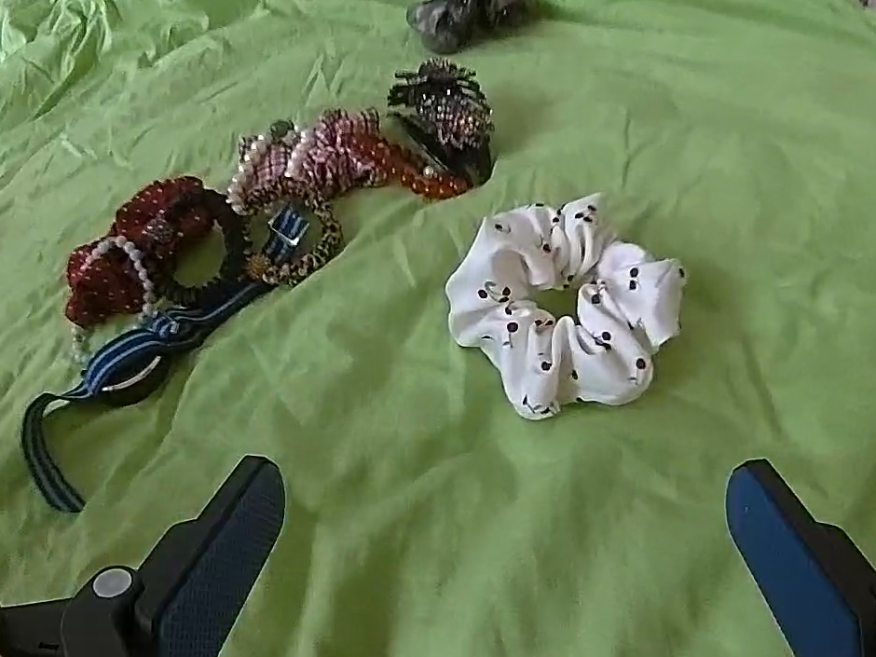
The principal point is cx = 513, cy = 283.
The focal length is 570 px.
**Tell me the coordinates of the white scrunchie in the camera's frame of reference, where the axes are x right, y down, z forward, in cm.**
(3.2, 1.9, 18.8)

